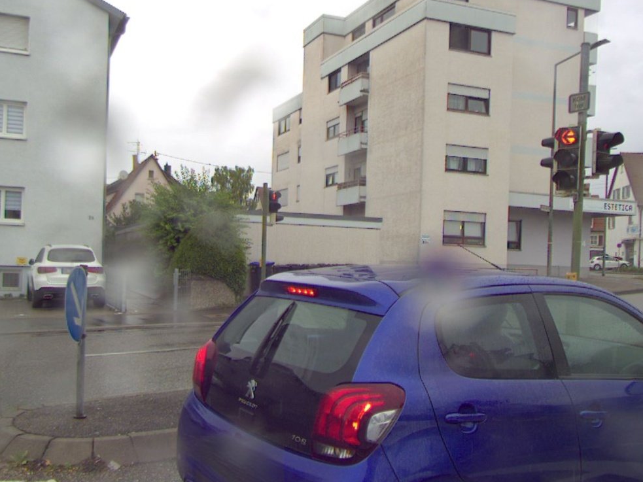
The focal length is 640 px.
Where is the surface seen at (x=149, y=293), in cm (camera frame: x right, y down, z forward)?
(-588, 172, 2143)

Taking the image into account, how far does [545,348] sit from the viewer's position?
300 centimetres

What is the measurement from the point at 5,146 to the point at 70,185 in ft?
7.47

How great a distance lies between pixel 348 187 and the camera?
117ft

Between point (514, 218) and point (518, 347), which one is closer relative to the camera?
point (518, 347)

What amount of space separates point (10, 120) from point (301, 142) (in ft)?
80.7

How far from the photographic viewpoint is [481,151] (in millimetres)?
32425

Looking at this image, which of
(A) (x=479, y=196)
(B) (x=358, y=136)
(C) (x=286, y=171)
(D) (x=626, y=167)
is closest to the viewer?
(A) (x=479, y=196)

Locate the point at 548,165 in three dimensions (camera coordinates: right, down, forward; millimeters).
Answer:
(3050, -976, 9242)

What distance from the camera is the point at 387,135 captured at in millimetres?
33168

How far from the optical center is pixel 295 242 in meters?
20.7

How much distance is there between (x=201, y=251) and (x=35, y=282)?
4.28 meters

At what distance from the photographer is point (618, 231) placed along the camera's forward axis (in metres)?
77.4

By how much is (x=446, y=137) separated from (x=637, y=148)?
55763 millimetres

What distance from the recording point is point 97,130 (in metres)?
20.7

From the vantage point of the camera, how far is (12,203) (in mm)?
19721

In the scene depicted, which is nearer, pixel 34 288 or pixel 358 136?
pixel 34 288

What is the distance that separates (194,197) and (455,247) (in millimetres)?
16499

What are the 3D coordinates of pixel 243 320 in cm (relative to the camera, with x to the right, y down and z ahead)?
(-41, 40, 337)

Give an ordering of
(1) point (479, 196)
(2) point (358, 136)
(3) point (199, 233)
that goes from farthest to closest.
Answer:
1. (2) point (358, 136)
2. (1) point (479, 196)
3. (3) point (199, 233)

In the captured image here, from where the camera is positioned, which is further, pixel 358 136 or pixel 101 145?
pixel 358 136

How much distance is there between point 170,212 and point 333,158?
21.6 m

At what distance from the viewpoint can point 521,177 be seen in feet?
117
